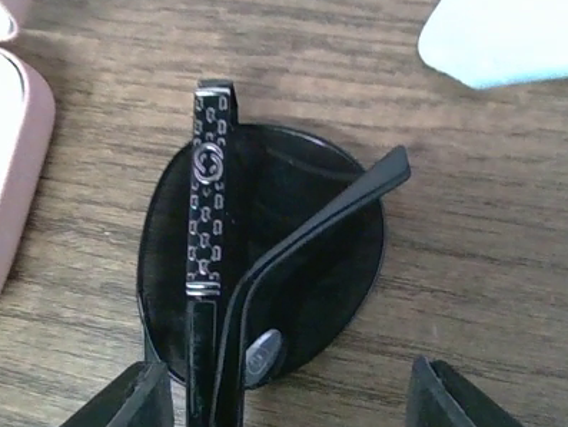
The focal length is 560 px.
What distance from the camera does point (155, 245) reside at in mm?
130

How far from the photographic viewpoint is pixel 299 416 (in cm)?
12.7

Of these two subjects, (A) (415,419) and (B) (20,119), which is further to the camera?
(B) (20,119)

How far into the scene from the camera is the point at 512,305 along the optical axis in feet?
0.41

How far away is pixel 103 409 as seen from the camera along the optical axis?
76 millimetres

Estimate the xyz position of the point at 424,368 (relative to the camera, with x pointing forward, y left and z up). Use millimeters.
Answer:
(90, -22, -25)

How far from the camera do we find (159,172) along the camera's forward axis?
13.9cm

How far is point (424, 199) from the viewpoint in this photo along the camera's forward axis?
0.426 feet

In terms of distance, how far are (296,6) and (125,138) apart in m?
0.06

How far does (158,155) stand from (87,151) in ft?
0.06

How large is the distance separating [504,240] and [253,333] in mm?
60

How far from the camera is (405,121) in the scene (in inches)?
5.24

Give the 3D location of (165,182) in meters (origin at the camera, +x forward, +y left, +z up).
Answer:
(0.135, 0.029, 0.007)

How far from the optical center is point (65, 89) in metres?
0.15

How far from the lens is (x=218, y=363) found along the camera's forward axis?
0.360 feet

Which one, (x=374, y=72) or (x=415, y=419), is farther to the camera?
(x=374, y=72)

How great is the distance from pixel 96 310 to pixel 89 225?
21 mm

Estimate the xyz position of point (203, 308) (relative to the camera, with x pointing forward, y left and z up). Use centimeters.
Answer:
(11.1, 1.6, -1.9)

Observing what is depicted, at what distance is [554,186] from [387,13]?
2.26 inches

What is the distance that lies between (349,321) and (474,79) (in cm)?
6.3

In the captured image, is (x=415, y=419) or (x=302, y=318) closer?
(x=415, y=419)
